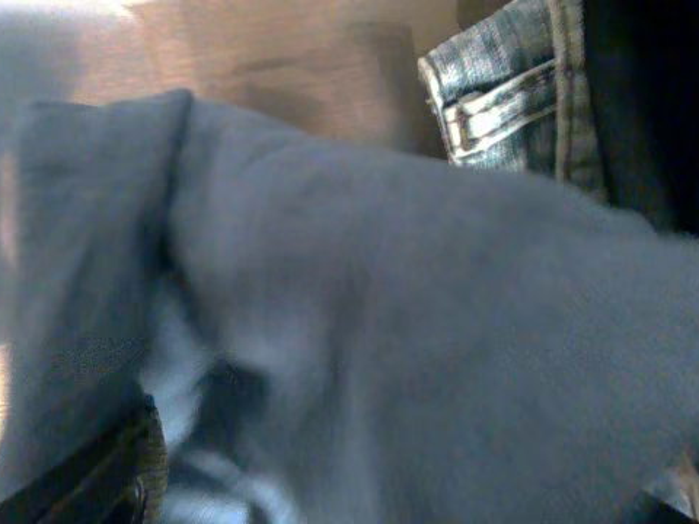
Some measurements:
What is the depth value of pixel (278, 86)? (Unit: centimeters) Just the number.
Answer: 14
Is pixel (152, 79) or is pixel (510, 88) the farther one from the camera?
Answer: pixel (152, 79)
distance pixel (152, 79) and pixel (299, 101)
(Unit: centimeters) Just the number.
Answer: 5
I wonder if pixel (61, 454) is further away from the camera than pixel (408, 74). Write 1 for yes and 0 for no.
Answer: 0
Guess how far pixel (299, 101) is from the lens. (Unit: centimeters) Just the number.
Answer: 14
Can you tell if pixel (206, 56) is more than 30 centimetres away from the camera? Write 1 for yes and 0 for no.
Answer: 0
